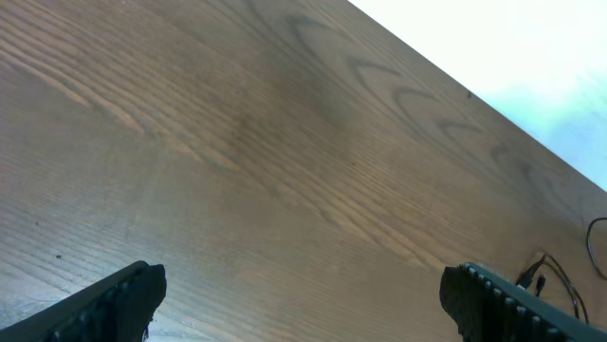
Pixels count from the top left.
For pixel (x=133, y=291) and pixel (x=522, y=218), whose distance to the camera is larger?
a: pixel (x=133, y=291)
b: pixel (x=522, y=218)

b

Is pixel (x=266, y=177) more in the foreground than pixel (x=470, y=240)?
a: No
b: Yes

b

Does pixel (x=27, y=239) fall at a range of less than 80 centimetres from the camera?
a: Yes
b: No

a

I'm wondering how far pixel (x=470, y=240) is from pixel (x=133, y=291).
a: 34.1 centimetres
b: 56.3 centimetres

b

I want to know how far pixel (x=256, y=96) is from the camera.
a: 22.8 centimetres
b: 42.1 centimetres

b

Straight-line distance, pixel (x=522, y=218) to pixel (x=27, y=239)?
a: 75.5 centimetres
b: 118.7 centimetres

a

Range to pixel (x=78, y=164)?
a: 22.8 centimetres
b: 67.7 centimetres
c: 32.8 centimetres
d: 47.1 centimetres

c

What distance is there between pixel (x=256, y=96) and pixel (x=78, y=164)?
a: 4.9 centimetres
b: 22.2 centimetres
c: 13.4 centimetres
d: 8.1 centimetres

b

